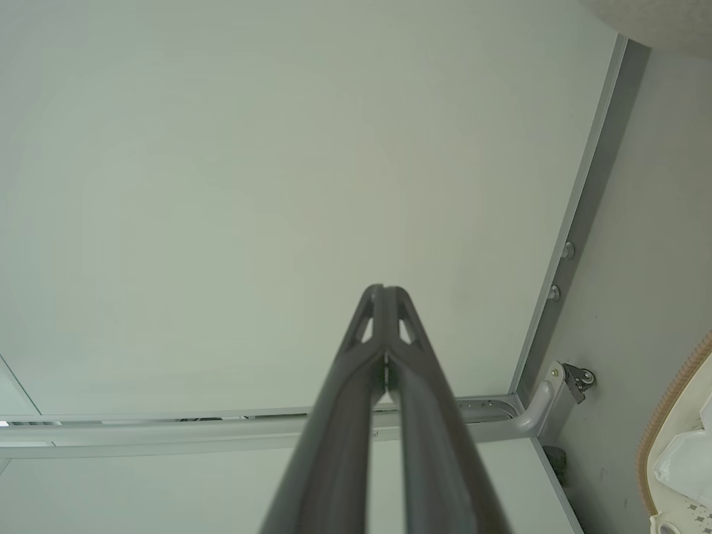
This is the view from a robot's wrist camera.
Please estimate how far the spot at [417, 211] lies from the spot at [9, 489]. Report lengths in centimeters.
92.4cm

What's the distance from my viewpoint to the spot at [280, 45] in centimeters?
52.1cm

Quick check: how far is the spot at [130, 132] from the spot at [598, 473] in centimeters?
103.2cm

